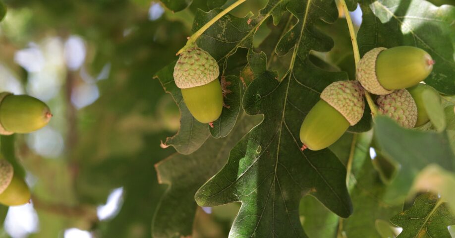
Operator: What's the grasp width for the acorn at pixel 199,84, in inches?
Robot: About 0.5in
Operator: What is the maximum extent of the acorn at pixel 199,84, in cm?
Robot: About 2.8cm
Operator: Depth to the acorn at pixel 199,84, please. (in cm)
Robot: About 26.7cm
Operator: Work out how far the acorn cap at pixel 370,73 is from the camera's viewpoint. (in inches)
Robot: About 10.3in
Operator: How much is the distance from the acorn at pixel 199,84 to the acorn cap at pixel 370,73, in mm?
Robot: About 59mm
